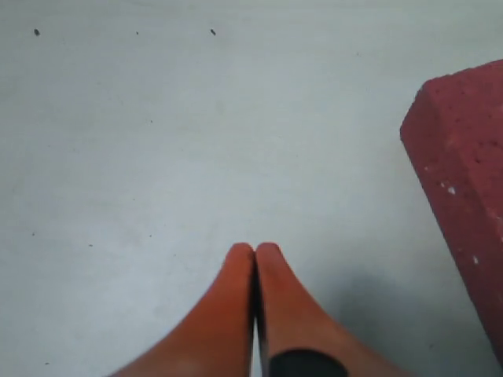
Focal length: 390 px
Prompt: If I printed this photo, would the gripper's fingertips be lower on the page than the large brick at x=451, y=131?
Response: Yes.

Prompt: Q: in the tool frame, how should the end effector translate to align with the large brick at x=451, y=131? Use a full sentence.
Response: The alignment correction needed for the large brick in the end effector's frame is 7.0 cm to the right and 3.6 cm up.

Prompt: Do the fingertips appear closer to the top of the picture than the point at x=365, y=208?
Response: No.

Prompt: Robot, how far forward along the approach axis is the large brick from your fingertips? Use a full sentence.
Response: Counting only the direction the gripper points, the large brick is ahead of the jaw tips by 3.4 cm.

